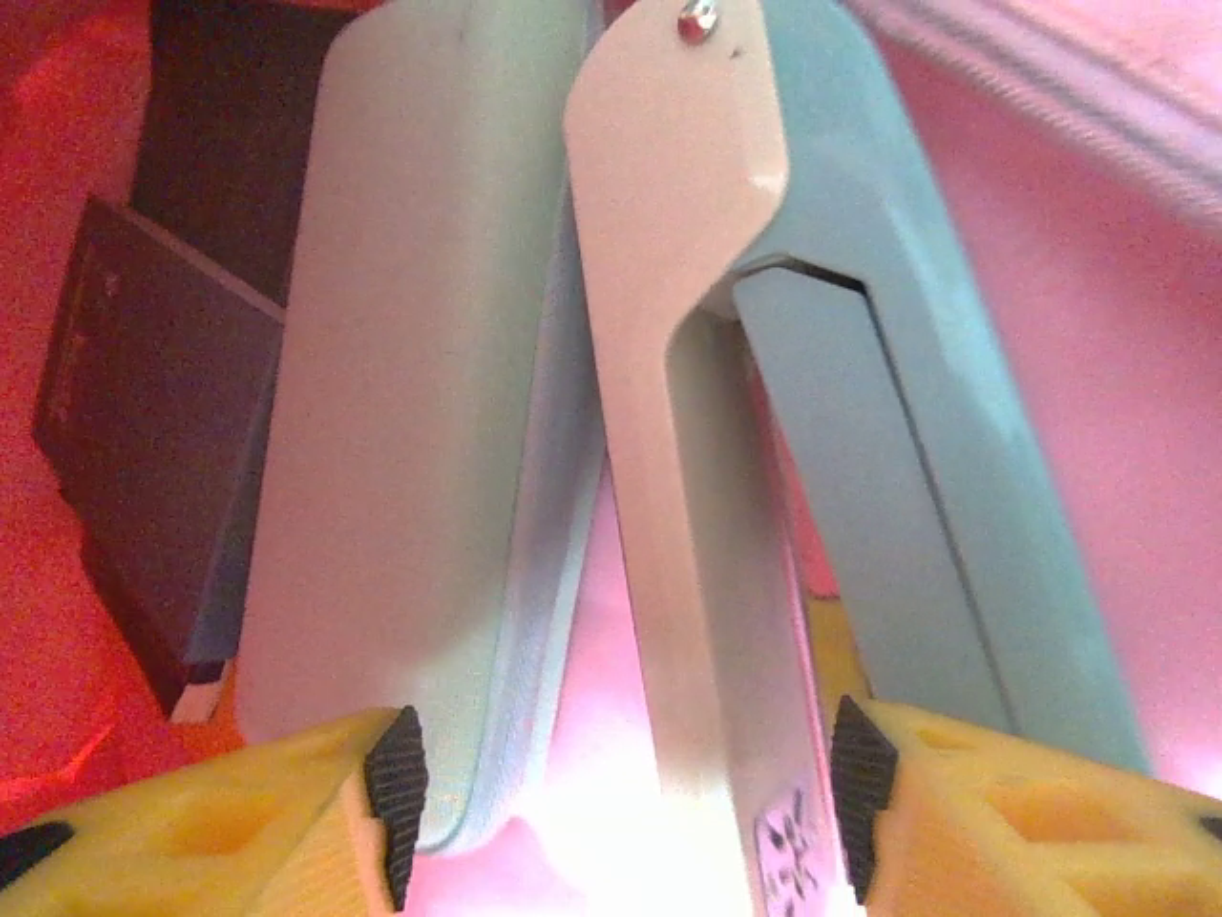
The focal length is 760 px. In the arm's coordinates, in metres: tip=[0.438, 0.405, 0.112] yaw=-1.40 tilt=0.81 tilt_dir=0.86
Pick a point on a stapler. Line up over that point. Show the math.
Stapler: at (715, 495)
Going straight down, the gripper lands at: (703, 716)
Offset right in the image ≈ 0.001 m
Offset up in the image ≈ 0.032 m
Image right, in the arm's axes = (cos(yaw), sin(yaw)) = (cos(-1.40), sin(-1.40)) = (0.170, -0.985)
Image up, in the arm's axes = (-sin(yaw), cos(yaw)) = (0.985, 0.170)
Move = offset right × image right + offset up × image up = 0.001 × (0.170, -0.985) + 0.032 × (0.985, 0.170) = (0.032, 0.004) m
Goal = tip + move = (0.438, 0.405) + (0.032, 0.004) = (0.470, 0.409) m
Distance to move = √(0.032² + 0.004²) = 0.032 m
Lined up already (within 0.02 m)? 0.032 ≥ 0.02, so no
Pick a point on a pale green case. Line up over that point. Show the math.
Pale green case: at (411, 381)
Going straight down, the gripper lands at: (703, 716)
Offset right in the image ≈ -0.054 m
Offset up in the image ≈ 0.056 m
Image right, in the arm's axes = (cos(yaw), sin(yaw)) = (cos(-1.40), sin(-1.40)) = (0.170, -0.985)
Image up, in the arm's axes = (-sin(yaw), cos(yaw)) = (0.985, 0.170)
Move = offset right × image right + offset up × image up = -0.054 × (0.170, -0.985) + 0.056 × (0.985, 0.170) = (0.046, 0.063) m
Goal = tip + move = (0.438, 0.405) + (0.046, 0.063) = (0.484, 0.468) m
Distance to move = √(0.046² + 0.063²) = 0.078 m
Lined up already (within 0.02 m)? 0.078 ≥ 0.02, so no
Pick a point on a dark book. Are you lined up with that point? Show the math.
Dark book: at (134, 381)
Going straight down, the gripper lands at: (703, 716)
Offset right in the image ≈ -0.183 m
Offset up in the image ≈ 0.077 m
Image right, in the arm's axes = (cos(yaw), sin(yaw)) = (cos(-1.40), sin(-1.40)) = (0.170, -0.985)
Image up, in the arm's axes = (-sin(yaw), cos(yaw)) = (0.985, 0.170)
Move = offset right × image right + offset up × image up = -0.183 × (0.170, -0.985) + 0.077 × (0.985, 0.170) = (0.045, 0.193) m
Goal = tip + move = (0.438, 0.405) + (0.045, 0.193) = (0.483, 0.598) m
Distance to move = √(0.045² + 0.193²) = 0.198 m
Lined up (within 0.02 m)? 0.198 ≥ 0.02, so no
